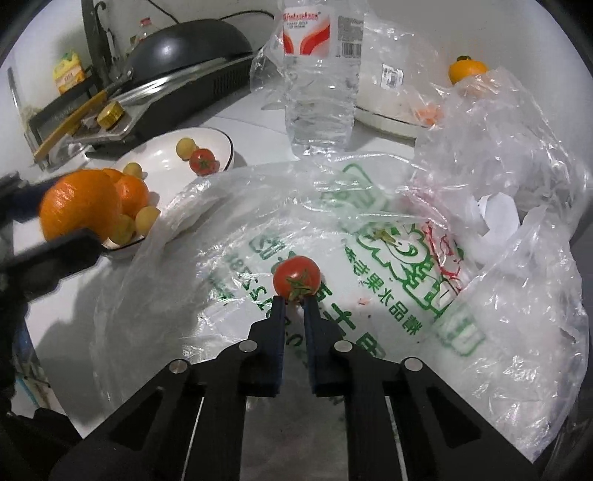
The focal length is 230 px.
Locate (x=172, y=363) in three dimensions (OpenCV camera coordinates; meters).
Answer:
(-0.042, 0.043, 0.063)

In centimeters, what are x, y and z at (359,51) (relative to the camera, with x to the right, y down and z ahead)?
(5.7, -16.3, 13.8)

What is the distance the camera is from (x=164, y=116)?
251 mm

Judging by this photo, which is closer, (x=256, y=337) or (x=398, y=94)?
(x=256, y=337)

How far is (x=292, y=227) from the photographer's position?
165 mm

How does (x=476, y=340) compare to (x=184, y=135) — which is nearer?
(x=476, y=340)

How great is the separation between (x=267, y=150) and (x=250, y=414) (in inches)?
9.58

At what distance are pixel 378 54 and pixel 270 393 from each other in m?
0.331

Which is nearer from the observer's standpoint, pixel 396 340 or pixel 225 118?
pixel 396 340

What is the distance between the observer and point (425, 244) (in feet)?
0.507

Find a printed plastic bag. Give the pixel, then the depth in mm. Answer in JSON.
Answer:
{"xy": [371, 241], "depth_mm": 161}

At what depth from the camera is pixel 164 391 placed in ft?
0.167

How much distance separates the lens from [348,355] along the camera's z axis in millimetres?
72

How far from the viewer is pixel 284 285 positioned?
124mm

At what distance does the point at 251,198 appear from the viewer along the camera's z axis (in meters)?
0.144

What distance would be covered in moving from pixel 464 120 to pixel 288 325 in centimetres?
18.4

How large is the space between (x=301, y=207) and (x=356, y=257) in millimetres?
53

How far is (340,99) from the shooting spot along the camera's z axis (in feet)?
0.549
